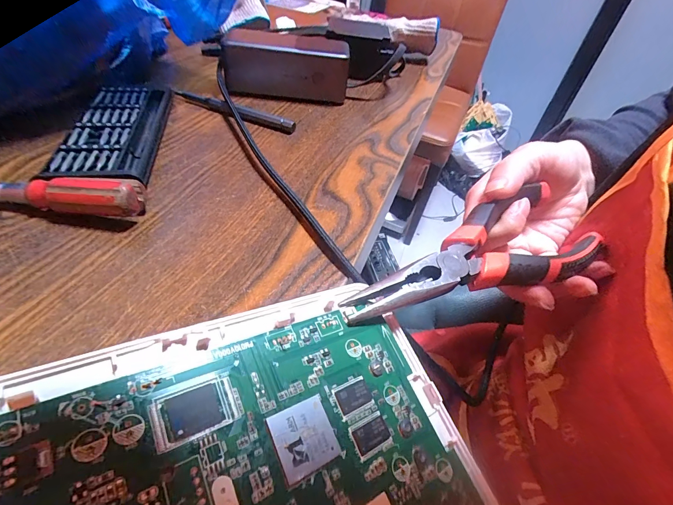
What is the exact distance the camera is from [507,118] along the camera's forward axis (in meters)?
1.38

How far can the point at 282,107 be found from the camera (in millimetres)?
350

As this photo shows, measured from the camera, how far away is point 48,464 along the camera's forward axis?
0.08 m

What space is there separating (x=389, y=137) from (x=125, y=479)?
0.32m

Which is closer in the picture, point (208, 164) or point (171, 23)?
point (208, 164)

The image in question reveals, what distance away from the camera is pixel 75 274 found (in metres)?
0.18

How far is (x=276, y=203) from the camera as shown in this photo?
0.24 metres

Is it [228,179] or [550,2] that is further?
[550,2]

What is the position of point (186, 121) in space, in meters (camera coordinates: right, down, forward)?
(-0.136, -0.119, 0.309)

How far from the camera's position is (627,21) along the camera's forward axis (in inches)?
46.95

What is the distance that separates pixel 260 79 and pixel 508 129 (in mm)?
1313

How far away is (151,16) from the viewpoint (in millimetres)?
333

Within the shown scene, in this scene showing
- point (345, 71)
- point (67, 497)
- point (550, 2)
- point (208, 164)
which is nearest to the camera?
point (67, 497)

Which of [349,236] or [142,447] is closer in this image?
[142,447]

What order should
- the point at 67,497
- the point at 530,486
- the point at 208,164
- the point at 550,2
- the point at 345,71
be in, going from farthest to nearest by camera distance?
the point at 550,2
the point at 345,71
the point at 208,164
the point at 530,486
the point at 67,497

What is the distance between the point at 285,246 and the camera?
0.22 m

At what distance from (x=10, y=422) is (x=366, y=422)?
97mm

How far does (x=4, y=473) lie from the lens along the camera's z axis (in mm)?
75

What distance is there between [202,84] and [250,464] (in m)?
0.39

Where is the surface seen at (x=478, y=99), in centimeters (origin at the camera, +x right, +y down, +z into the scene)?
(58.4, -63.2, 140.9)

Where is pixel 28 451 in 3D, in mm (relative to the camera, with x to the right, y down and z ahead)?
(-71, 46, 79)

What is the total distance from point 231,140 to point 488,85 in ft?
4.84

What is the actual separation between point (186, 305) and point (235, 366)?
84 mm
